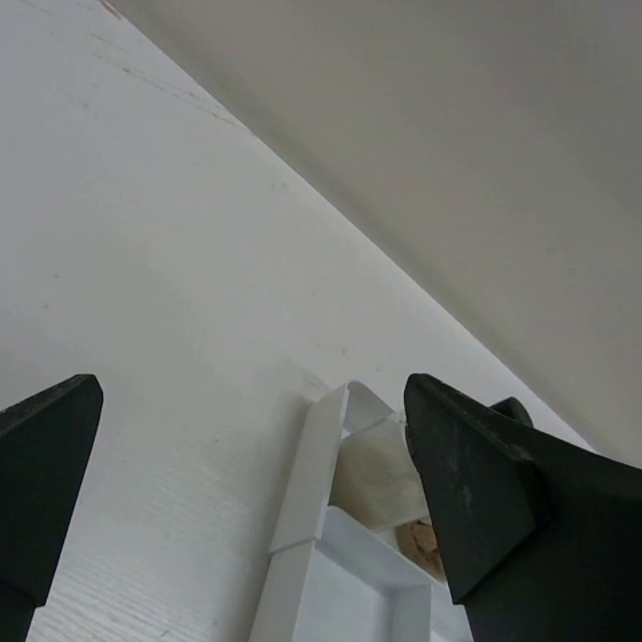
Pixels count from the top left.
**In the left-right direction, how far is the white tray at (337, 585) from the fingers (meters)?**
right by 0.049

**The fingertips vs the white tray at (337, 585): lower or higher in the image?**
higher

